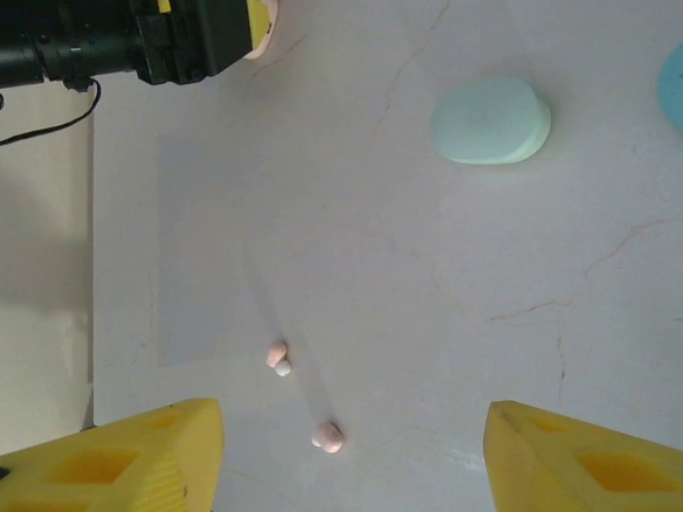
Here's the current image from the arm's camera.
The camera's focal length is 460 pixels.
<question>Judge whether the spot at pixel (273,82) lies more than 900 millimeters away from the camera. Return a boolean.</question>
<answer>false</answer>
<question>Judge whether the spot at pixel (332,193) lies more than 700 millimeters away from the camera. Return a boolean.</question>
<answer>false</answer>
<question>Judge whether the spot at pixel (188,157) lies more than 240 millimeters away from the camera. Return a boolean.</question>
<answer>true</answer>
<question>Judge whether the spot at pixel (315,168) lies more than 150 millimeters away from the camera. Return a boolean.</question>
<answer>true</answer>
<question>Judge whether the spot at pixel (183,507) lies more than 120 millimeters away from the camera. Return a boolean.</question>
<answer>false</answer>
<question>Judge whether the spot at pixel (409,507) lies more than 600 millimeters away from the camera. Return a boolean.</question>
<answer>false</answer>
